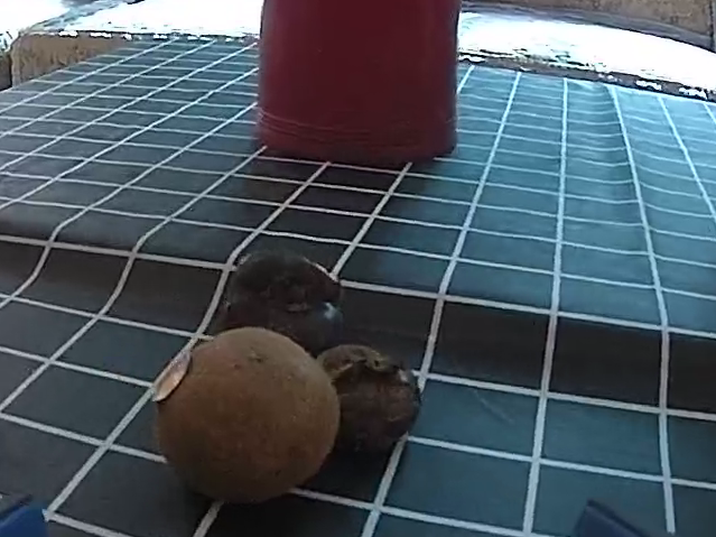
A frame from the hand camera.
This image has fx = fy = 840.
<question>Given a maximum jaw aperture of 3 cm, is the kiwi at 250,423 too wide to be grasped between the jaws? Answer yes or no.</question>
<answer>yes</answer>
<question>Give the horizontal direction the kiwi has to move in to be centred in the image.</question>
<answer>right</answer>
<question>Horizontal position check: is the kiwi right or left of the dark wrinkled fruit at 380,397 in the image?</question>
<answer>left</answer>
